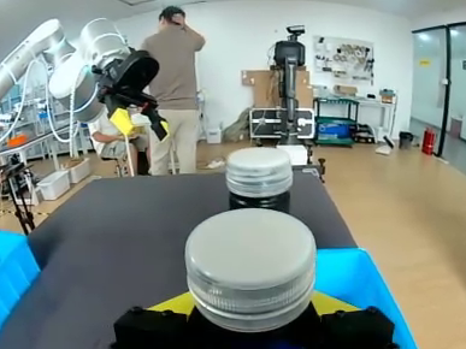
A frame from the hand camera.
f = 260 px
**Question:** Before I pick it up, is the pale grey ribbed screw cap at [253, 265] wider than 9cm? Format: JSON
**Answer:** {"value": false}

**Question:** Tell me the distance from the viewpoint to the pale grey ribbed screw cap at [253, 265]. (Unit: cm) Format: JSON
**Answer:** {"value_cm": 7.3}

